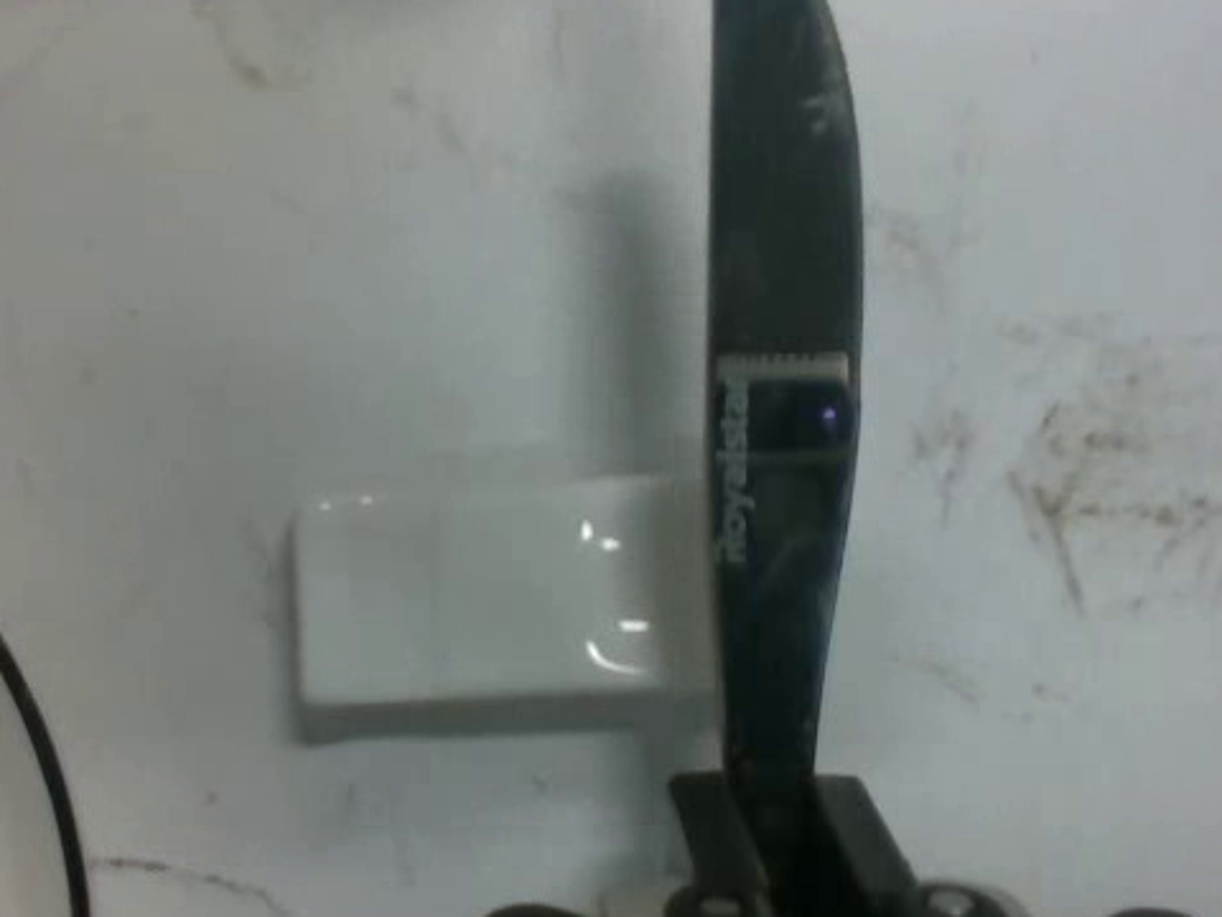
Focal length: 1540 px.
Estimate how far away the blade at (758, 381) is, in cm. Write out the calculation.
True size ≈ 1.6 cm
Opposite edges: (707, 380), (855, 383)
Size in the image = √((855 - 707)² + (383 - 380)²) = 148 px
Depth = focal length × true size / size in the image = 1540 × 1.6 / 148 = 16.6 cm
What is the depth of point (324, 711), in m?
0.23
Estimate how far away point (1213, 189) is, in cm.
22.3
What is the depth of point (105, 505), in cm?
22.5
